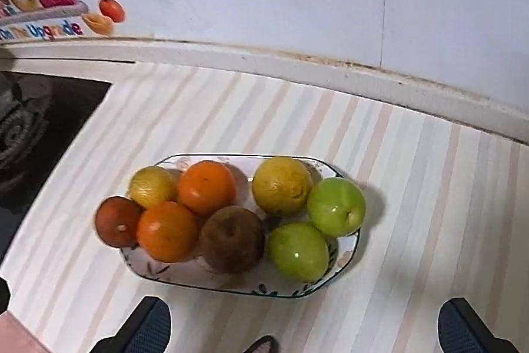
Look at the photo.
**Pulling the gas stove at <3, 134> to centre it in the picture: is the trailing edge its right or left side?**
left

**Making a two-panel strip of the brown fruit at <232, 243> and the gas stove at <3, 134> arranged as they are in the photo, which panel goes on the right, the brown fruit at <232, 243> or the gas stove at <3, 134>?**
the brown fruit

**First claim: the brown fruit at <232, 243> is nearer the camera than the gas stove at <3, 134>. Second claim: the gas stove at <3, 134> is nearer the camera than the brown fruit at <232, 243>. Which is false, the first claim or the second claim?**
the second claim

